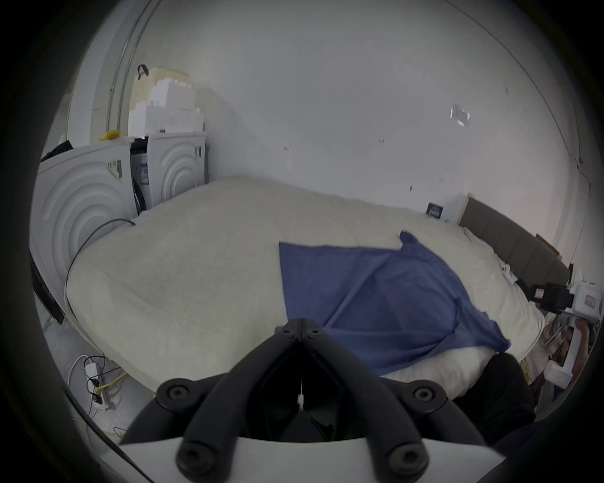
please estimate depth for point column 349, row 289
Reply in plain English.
Depth: 0.393 m.

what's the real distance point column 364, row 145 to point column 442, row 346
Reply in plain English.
Roughly 1.247 m.

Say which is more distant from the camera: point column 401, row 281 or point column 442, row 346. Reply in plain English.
point column 401, row 281

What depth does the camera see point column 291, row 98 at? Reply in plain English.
Approximately 0.979 m.

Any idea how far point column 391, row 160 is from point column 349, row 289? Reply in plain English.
Around 1.162 m, point to point.

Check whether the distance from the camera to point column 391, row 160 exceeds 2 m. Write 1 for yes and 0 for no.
0

